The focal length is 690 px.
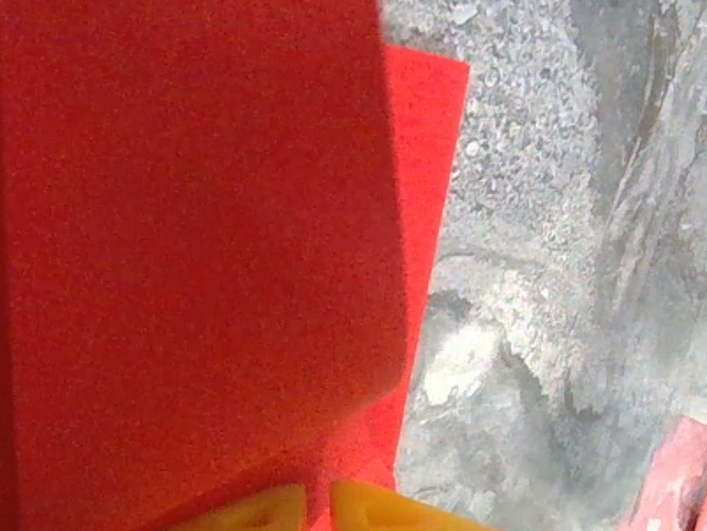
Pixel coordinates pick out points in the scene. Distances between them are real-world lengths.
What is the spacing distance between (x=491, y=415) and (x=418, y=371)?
0.112 feet

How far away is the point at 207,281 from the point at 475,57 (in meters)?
0.058

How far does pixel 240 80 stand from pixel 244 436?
37 millimetres

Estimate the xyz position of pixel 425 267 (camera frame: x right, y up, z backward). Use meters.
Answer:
(0.011, 0.000, -0.105)

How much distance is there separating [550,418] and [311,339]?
0.365 ft

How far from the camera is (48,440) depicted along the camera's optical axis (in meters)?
0.059

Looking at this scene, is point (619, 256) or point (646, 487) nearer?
point (619, 256)

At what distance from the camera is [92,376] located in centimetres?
6.0

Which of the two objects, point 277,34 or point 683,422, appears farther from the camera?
point 683,422

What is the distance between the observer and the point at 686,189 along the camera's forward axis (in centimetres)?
20.6

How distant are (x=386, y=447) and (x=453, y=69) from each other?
0.056 metres

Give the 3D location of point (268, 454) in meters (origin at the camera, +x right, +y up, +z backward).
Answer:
(-0.009, -0.021, -0.075)

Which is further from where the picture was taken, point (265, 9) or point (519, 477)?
point (519, 477)

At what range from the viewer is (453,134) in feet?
0.329

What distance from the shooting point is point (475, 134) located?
108 millimetres

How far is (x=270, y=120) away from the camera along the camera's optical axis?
0.207ft

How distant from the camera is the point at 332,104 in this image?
0.066 m

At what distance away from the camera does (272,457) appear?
82 millimetres

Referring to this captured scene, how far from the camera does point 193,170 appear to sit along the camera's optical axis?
61 millimetres

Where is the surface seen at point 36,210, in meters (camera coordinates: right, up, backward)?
(-0.025, 0.004, -0.053)

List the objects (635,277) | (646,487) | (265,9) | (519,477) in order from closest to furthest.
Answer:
(265,9), (519,477), (635,277), (646,487)

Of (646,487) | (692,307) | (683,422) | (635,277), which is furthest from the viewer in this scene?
(683,422)

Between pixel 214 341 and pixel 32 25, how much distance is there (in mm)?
33
